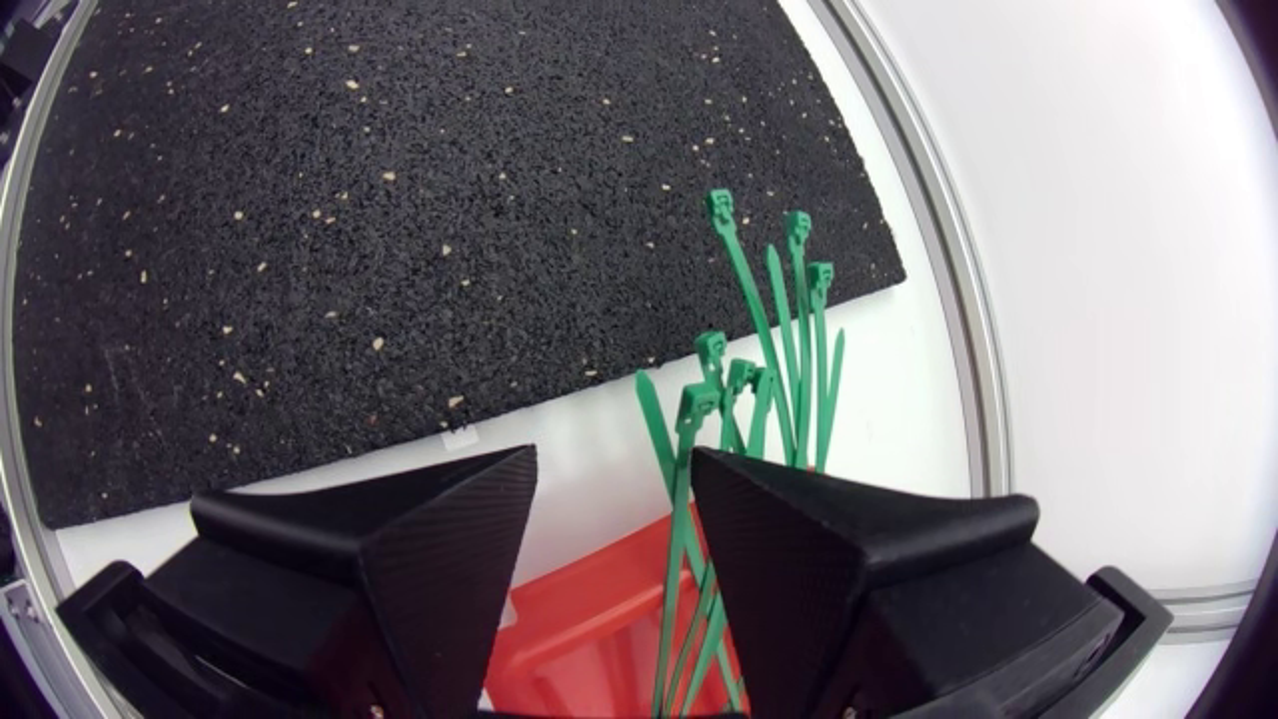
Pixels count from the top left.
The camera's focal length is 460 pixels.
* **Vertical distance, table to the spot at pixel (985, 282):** 4 centimeters
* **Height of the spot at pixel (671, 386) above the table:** 0 centimeters
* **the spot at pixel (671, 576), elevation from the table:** 7 centimeters
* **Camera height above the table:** 19 centimeters
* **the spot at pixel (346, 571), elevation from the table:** 13 centimeters
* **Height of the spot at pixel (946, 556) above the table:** 16 centimeters
